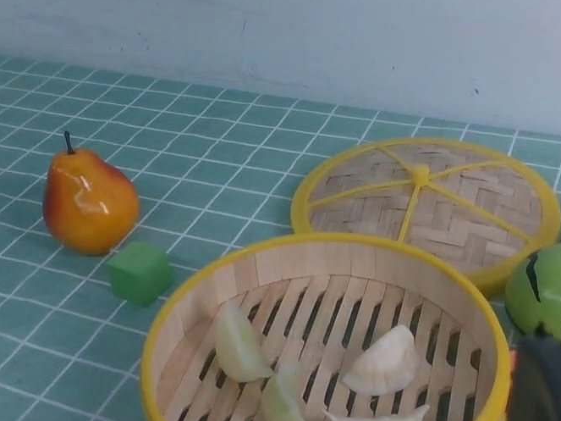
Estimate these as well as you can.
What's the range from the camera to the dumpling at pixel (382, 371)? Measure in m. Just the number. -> 0.476
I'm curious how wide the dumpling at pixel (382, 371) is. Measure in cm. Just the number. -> 3.1
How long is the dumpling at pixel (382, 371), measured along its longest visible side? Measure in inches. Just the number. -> 1.9
